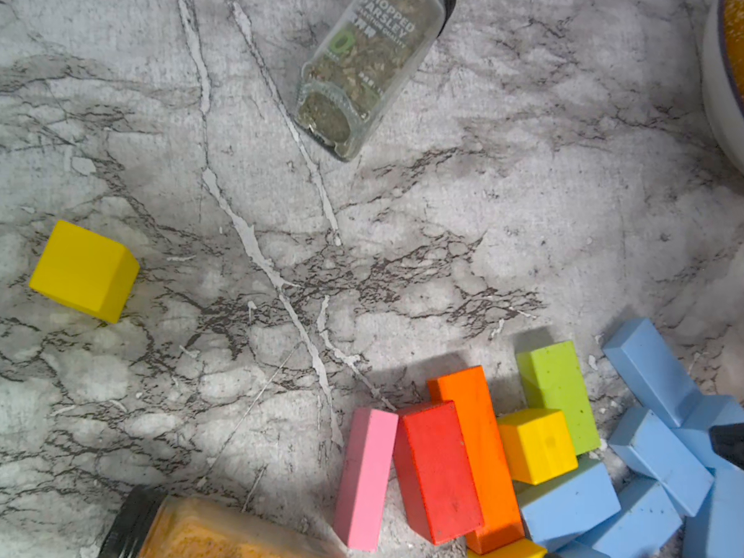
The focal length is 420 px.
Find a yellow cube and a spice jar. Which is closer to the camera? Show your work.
Yellow cube: pixel (85, 273), depth ≈ 17.4 cm
Spice jar: pixel (371, 53), depth ≈ 20.2 cm
Comparison: 17.4 < 20.2
Answer: yellow cube
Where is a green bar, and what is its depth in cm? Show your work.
Pixel: (552, 381)
Edge pixels: (534, 407), (586, 393)
Span in pixels = √((586 - 534)² + (407 - 393)²) = 54 px
Actual span ≈ 3.1 cm
Depth = focal length × actual span / span in pixels = 420 × 3.1 / 54 = 24.1 cm
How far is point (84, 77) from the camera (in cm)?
21.1
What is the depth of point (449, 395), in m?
0.218
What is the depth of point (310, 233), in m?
0.227
